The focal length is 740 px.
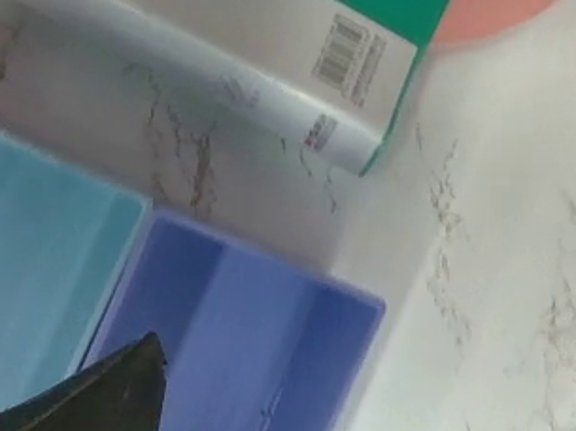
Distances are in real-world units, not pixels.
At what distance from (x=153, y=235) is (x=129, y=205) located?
1.4 cm

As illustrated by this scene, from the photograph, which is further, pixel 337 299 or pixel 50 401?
pixel 337 299

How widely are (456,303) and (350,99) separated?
102 mm

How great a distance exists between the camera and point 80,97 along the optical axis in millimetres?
276

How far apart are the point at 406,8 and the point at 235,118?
0.246 feet

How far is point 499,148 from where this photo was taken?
29.7 cm

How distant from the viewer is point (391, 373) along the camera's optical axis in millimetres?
295

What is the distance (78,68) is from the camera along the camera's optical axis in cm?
27.6

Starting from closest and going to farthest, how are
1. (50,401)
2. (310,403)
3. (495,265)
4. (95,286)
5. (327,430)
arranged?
(50,401) → (327,430) → (310,403) → (95,286) → (495,265)

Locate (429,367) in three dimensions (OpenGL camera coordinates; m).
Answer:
(0.058, -0.063, -0.297)

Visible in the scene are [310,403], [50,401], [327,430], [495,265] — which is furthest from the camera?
[495,265]

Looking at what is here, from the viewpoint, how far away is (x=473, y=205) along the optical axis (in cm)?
29.6

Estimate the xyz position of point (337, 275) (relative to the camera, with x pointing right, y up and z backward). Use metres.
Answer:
(0.020, -0.024, -0.290)

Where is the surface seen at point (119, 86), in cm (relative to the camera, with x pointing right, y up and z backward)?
(-6.0, 4.6, -27.8)

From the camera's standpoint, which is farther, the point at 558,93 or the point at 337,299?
the point at 558,93

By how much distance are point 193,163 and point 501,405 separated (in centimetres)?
16.1

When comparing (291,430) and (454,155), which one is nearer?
(291,430)

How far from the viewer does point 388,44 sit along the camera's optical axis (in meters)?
0.253

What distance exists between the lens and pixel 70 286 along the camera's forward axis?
27.7 cm

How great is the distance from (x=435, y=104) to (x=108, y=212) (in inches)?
5.17

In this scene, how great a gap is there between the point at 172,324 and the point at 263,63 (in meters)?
0.104

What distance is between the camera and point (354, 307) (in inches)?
9.35

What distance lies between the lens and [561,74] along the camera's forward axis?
0.980ft
